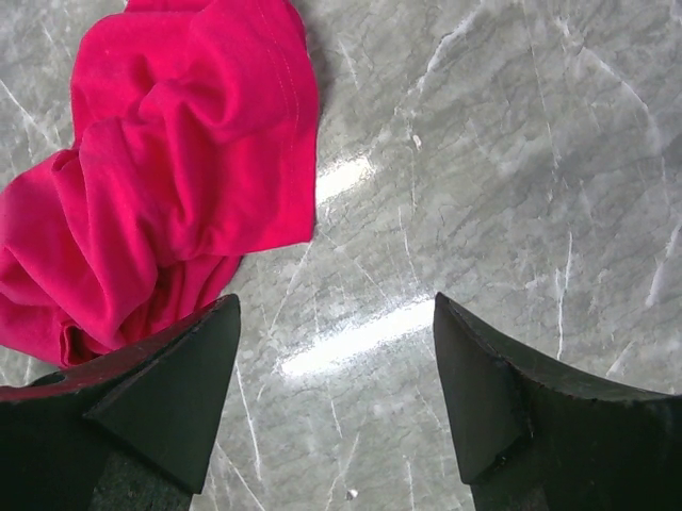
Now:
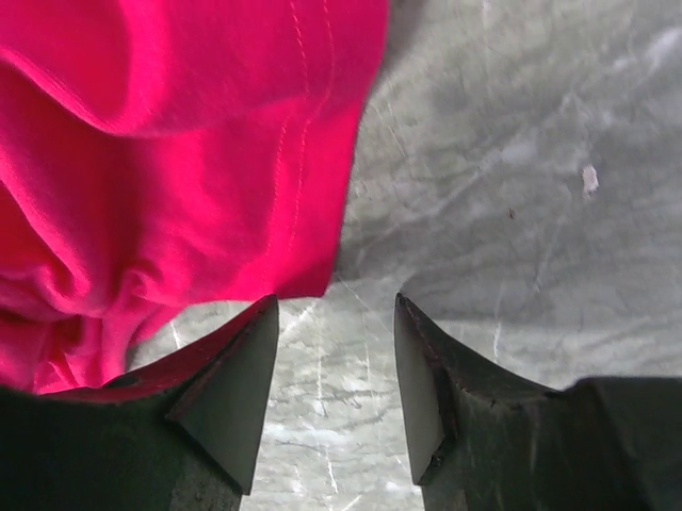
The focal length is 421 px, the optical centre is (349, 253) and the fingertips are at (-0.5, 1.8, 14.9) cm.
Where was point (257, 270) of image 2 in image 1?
[274, 228]
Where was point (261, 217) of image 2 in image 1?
[274, 192]
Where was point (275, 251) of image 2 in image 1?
[282, 214]
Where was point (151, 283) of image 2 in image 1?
[218, 237]
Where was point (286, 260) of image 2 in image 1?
[288, 219]
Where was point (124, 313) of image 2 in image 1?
[199, 266]
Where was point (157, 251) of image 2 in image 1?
[224, 214]
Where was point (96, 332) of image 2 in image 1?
[180, 283]
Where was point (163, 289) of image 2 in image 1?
[225, 241]
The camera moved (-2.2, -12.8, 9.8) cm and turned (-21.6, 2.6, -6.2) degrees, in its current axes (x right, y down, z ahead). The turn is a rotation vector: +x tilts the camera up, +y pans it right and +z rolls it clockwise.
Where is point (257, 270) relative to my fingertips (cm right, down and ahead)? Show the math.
In image 1: (274, 228)
Lens distortion: small
Without the rotation = (274, 228) rotated by (21.6, -2.6, 6.2) degrees = (258, 45)
Parallax in y = 45 - 270 = -225 px
Pixels from centre = 45 - 253 = -208 px
Depth = (focal length × move down - pixels from centre × move ahead) / parallax = (421 × (-12.8) - (-208) × 9.8) / (-225) = (-5388.8 - (-2038.4)) / (-225) = -3350.4 / (-225) = 14.9 cm
Right of the camera = (x - centre x) × depth / focal length = (257 - 349) × 14.9 / 421 = -3.3 cm
Down from the camera = (y - centre y) × depth / focal length = (270 - 253) × 14.9 / 421 = 0.6 cm
From the fingertips = (right, down, depth) - fingertips = (-3.3, 0.6, 14.9) - (-0.5, 1.8, 14.9) = (-2.8, -1.2, 0.0) cm
Between the fingers? maybe
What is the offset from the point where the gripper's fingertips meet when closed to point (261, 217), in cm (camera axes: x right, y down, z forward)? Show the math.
In image 1: (274, 192)
Lens distortion: small
Without the rotation = (274, 192) rotated by (21.6, -2.6, 6.2) degrees = (259, -1)
Parallax in y = -1 - 217 = -218 px
Pixels from centre = -1 - 253 = -254 px
Depth = (focal length × move down - pixels from centre × move ahead) / parallax = (421 × (-12.8) - (-254) × 9.8) / (-218) = (-5388.8 - (-2489.2)) / (-218) = -2899.6 / (-218) = 13.3 cm
Right of the camera = (x - centre x) × depth / focal length = (261 - 349) × 13.3 / 421 = -2.8 cm
Down from the camera = (y - centre y) × depth / focal length = (217 - 253) × 13.3 / 421 = -1.1 cm
From the fingertips = (right, down, depth) - fingertips = (-2.8, -1.1, 13.3) - (-0.5, 1.8, 14.9) = (-2.3, -2.9, -1.6) cm
Between the fingers? no
